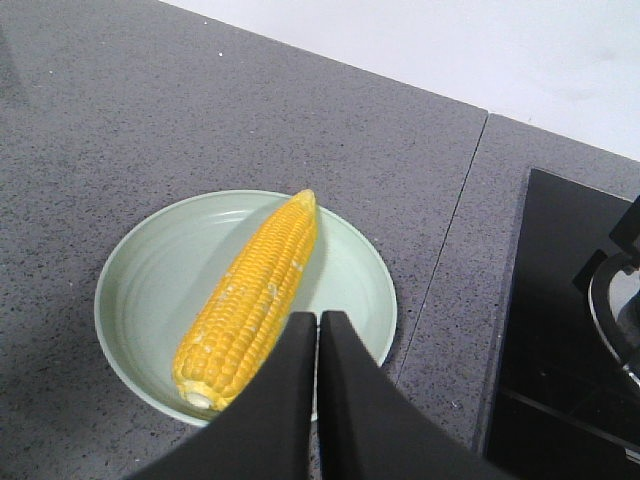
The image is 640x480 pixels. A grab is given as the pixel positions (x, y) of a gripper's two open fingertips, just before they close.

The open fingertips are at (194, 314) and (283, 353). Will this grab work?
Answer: Yes

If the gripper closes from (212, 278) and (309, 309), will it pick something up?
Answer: Yes

